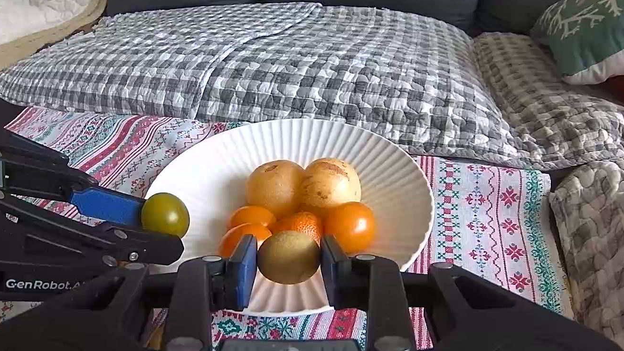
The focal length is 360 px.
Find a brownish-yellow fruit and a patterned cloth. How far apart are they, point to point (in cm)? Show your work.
Brownish-yellow fruit: at (289, 257), depth ≈ 13.5 cm
Patterned cloth: at (410, 79), depth ≈ 37.9 cm
Offset in the image plane ≈ 19.1 cm
Depth offset = 37.9 − 13.5 = 24.4 cm
Straight-line distance = √(offset in the image plane² + depth offset²) = √(19.1² + 24.4²) = 31.0 cm
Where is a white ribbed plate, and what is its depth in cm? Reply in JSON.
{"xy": [207, 175], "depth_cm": 30.2}
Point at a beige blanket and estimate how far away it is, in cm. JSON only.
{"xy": [4, 16], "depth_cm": 84.6}
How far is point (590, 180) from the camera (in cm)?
22.1
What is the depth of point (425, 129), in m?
0.328
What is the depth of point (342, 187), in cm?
23.8
